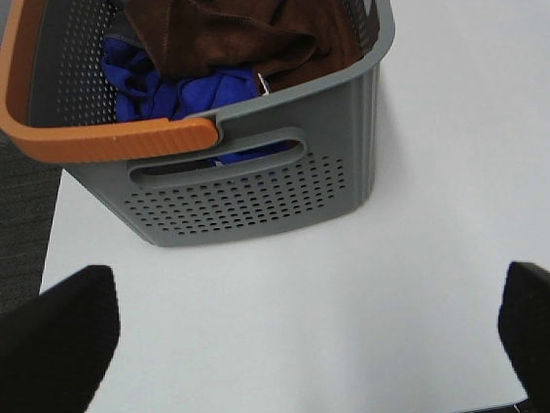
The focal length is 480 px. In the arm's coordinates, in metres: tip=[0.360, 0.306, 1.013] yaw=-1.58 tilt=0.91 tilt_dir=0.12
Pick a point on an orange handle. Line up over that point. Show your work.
Orange handle: pixel (108, 139)
Where the gripper would land: (359, 408)
Gap right in the picture ≈ -0.132 m
Gap up in the picture ≈ 0.126 m
Picture right, in the arm's axes = (cos(yaw), sin(yaw)) = (cos(-1.58), sin(-1.58)) = (-0.009, -1.000)
Picture up, in the arm's axes = (-sin(yaw), cos(yaw)) = (1.000, -0.009)
Move = gap right · picture right + gap up · picture up = -0.132 · (-0.009, -1.000) + 0.126 · (1.000, -0.009) = (0.127, 0.131) m
Goal = tip + move = (0.360, 0.306) + (0.127, 0.131) = (0.487, 0.437) m
Distance to move = √(0.127² + 0.131²) = 0.182 m
Already lined up (within 0.02 m)? 0.182 ≥ 0.02, so no
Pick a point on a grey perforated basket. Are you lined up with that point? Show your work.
Grey perforated basket: pixel (252, 178)
Where the gripper would land: (359, 408)
Gap right in the picture ≈ -0.066 m
Gap up in the picture ≈ 0.141 m
Picture right, in the arm's axes = (cos(yaw), sin(yaw)) = (cos(-1.58), sin(-1.58)) = (-0.009, -1.000)
Picture up, in the arm's axes = (-sin(yaw), cos(yaw)) = (1.000, -0.009)
Move = gap right · picture right + gap up · picture up = -0.066 · (-0.009, -1.000) + 0.141 · (1.000, -0.009) = (0.142, 0.065) m
Goal = tip + move = (0.360, 0.306) + (0.142, 0.065) = (0.502, 0.371) m
Distance to move = √(0.142² + 0.065²) = 0.156 m
Lined up (within 0.02 m)? 0.156 ≥ 0.02, so no
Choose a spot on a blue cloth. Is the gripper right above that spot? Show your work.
Blue cloth: pixel (184, 94)
Where the gripper would land: (359, 408)
Gap right in the picture ≈ -0.151 m
Gap up in the picture ≈ 0.264 m
Picture right, in the arm's axes = (cos(yaw), sin(yaw)) = (cos(-1.58), sin(-1.58)) = (-0.009, -1.000)
Picture up, in the arm's axes = (-sin(yaw), cos(yaw)) = (1.000, -0.009)
Move = gap right · picture right + gap up · picture up = -0.151 · (-0.009, -1.000) + 0.264 · (1.000, -0.009) = (0.265, 0.149) m
Goal = tip + move = (0.360, 0.306) + (0.265, 0.149) = (0.625, 0.455) m
Distance to move = √(0.265² + 0.149²) = 0.304 m
Lined up (within 0.02 m)? 0.304 ≥ 0.02, so no
